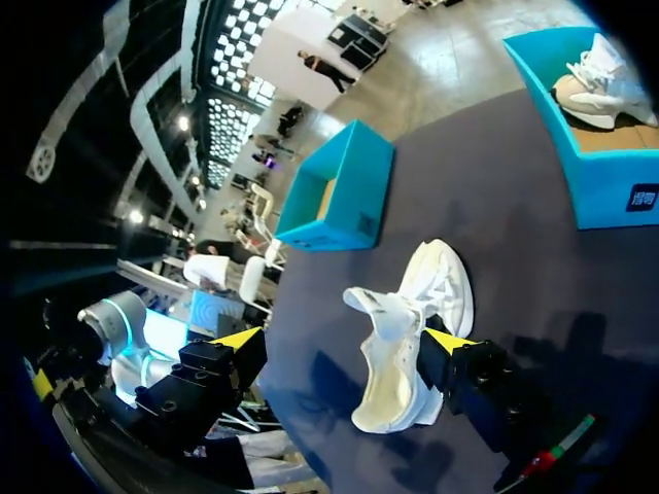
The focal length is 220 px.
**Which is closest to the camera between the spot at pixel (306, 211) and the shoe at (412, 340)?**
The shoe at (412, 340).

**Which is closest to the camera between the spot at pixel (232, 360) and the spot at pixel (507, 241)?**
The spot at pixel (232, 360).

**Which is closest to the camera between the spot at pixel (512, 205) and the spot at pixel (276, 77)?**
The spot at pixel (512, 205).

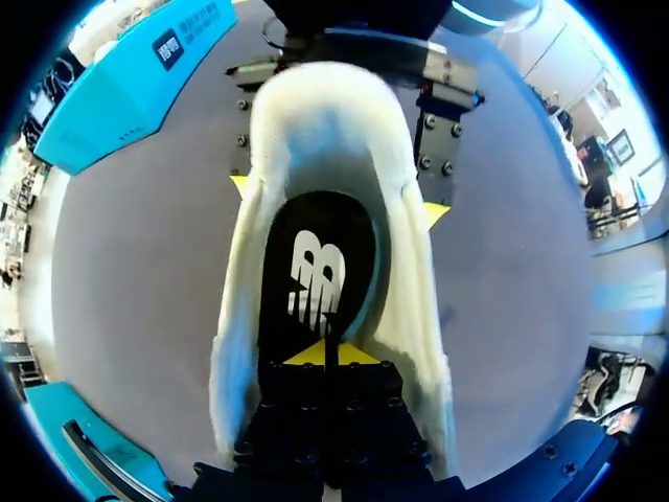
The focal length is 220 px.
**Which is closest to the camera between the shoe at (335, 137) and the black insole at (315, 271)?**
The shoe.

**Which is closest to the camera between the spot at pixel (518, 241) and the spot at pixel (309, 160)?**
The spot at pixel (309, 160).

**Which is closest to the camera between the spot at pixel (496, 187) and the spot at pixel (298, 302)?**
The spot at pixel (298, 302).

